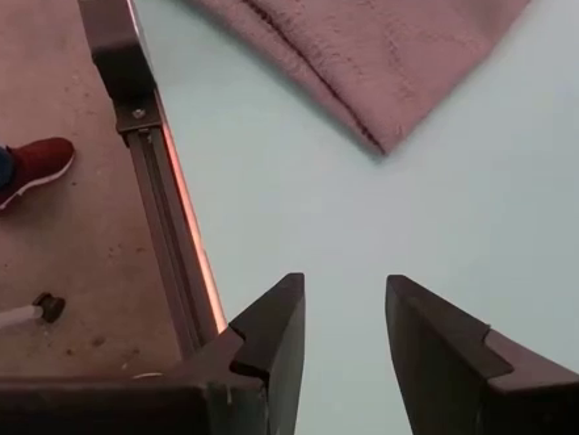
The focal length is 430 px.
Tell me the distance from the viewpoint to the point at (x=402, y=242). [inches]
10.5 in, roughly.
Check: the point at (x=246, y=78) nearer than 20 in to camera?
yes
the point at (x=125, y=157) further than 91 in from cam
no
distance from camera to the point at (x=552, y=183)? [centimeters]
29.7 cm, roughly.
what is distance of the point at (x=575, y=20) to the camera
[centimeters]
It's 35.3 cm away.
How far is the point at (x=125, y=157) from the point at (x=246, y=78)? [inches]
Best guess: 34.2 in.
